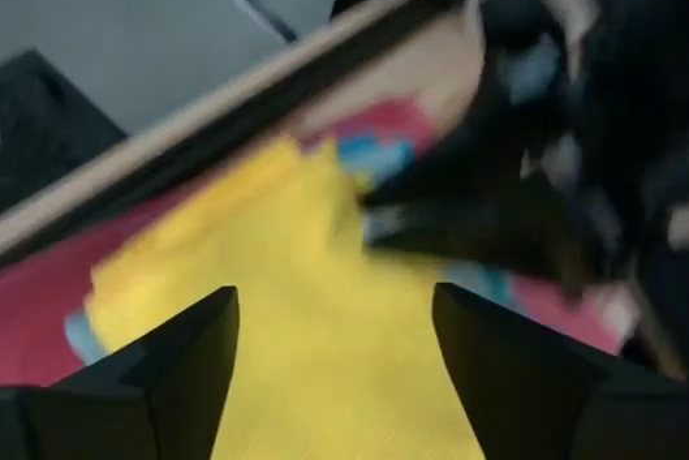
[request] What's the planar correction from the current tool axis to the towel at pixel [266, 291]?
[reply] 2.3 centimeters to the left / 3.4 centimeters down
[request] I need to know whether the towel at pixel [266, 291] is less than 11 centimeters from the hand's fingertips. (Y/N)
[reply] Y
